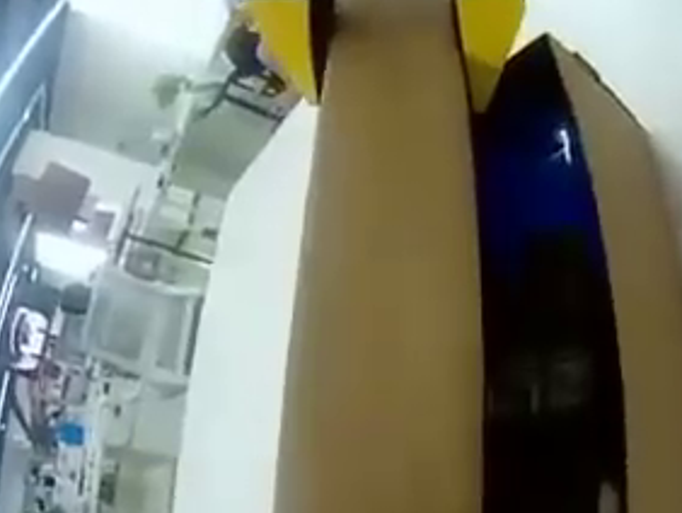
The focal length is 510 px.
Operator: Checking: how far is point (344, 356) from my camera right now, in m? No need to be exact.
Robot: Point (344, 356) sits about 0.10 meters away.
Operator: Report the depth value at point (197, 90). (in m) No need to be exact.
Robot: It's 3.92 meters away.
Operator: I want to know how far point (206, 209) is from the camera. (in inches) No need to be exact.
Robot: 187 inches, roughly.
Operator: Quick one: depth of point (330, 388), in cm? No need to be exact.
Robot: The depth is 10 centimeters.
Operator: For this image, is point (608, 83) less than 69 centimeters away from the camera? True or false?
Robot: True.
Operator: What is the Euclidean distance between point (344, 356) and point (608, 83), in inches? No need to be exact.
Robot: Straight line: 11 inches.
